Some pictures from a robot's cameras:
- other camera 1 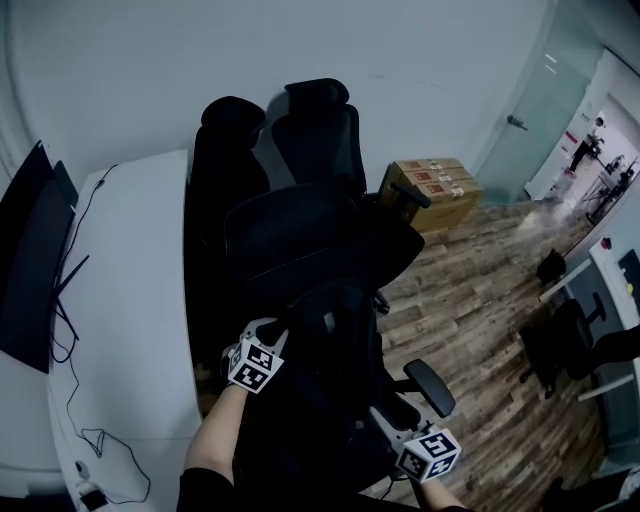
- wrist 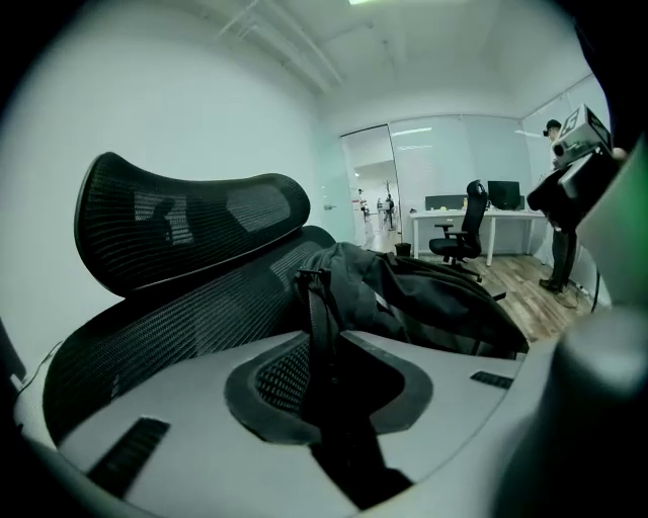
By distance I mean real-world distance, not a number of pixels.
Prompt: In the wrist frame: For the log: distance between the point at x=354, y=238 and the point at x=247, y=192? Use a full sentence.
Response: From the point at x=354, y=238 to the point at x=247, y=192 it is 3.16 m.

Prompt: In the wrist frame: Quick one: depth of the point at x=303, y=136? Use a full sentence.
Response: Looking through the camera, the point at x=303, y=136 is about 2.01 m away.

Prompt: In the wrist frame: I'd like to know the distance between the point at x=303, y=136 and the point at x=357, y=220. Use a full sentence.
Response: The distance separating the point at x=303, y=136 and the point at x=357, y=220 is roughly 2.15 m.

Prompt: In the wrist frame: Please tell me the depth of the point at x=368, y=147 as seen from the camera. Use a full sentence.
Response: The z-distance from the camera to the point at x=368, y=147 is 2.72 m.

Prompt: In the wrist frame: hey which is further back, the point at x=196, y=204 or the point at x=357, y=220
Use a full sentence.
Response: In terms of distance to the camera, between the point at x=196, y=204 and the point at x=357, y=220 the larger belongs to the point at x=357, y=220.

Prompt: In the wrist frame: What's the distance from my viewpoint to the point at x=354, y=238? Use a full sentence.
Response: In camera coordinates, the point at x=354, y=238 has a depth of 3.29 m.

